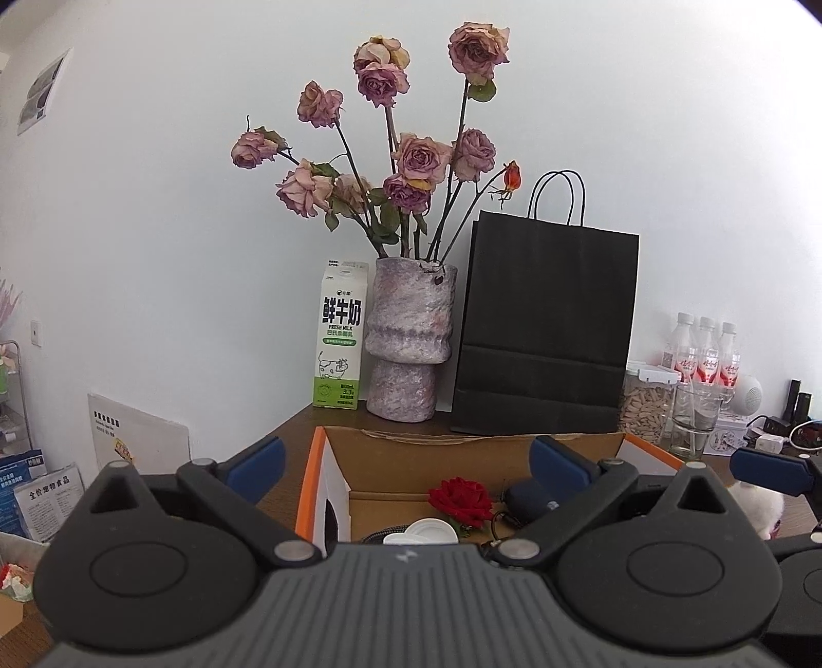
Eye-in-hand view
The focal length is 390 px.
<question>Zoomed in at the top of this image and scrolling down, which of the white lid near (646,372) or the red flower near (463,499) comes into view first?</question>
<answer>the white lid</answer>
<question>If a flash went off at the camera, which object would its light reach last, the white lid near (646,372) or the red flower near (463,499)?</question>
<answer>the white lid</answer>
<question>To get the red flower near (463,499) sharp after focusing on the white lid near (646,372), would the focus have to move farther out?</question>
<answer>no</answer>
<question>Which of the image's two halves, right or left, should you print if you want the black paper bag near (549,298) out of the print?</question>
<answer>left</answer>
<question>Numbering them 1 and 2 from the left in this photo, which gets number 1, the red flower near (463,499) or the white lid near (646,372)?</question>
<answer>the red flower</answer>
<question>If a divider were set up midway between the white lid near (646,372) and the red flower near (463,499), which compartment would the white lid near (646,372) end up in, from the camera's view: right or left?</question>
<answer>right</answer>
